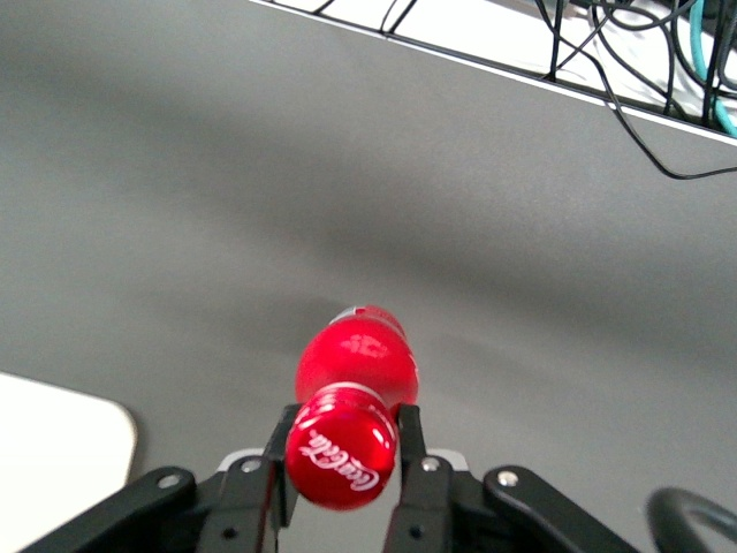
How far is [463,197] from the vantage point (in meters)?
0.406

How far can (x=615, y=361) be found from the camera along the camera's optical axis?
1.336ft

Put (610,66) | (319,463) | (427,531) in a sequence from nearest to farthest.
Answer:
1. (427,531)
2. (319,463)
3. (610,66)

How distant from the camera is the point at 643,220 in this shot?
402 millimetres

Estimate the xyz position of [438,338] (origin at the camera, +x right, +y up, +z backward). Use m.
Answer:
(0.059, -0.056, -0.411)

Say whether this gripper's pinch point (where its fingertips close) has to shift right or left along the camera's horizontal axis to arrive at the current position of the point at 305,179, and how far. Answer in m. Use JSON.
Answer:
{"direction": "left", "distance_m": 0.053}

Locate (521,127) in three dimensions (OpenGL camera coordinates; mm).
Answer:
(134, 136, -402)

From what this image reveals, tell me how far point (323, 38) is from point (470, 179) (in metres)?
0.186

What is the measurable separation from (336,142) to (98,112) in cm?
22.6

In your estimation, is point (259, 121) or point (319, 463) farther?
point (259, 121)

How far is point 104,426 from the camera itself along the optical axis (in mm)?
420

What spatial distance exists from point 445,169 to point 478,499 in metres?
0.340

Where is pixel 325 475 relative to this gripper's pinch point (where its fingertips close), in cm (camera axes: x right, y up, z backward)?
(-0.3, 0.3, 4.3)

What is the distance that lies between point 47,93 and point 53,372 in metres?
0.264

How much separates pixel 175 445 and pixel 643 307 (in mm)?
457

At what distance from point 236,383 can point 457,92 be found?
0.338m

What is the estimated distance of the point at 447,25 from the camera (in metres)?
0.402

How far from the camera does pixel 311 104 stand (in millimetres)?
406

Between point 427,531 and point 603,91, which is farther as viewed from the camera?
point 603,91

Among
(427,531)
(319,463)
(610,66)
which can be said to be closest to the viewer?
(427,531)

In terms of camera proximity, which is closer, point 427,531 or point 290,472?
point 427,531

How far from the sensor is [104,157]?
413 millimetres

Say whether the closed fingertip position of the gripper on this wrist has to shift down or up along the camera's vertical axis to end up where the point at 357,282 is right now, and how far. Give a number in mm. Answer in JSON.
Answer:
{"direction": "up", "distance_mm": 48}

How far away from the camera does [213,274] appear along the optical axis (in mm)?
414

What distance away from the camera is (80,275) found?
1.370 ft

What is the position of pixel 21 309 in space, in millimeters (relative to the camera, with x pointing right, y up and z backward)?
(-337, -31, -420)

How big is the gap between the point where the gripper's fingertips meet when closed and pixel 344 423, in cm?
4.5
